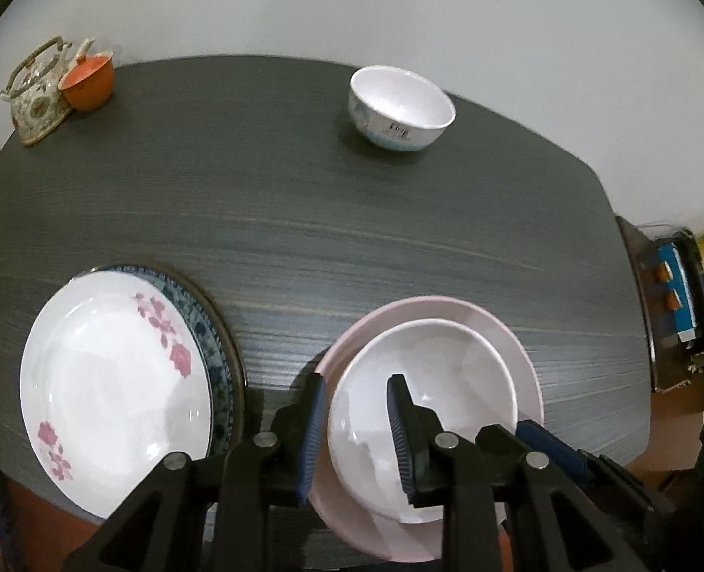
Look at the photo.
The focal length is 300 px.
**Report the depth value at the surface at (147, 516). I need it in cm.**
about 4.4cm

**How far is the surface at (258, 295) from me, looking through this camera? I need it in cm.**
about 21.5cm

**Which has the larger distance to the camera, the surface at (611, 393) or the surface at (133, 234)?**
the surface at (611, 393)

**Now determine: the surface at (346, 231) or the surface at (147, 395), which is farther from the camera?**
the surface at (346, 231)

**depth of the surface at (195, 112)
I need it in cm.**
about 26.5cm

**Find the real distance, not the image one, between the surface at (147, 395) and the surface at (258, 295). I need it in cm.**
about 11.0cm

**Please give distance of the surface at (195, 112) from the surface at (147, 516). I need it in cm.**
about 35.6cm

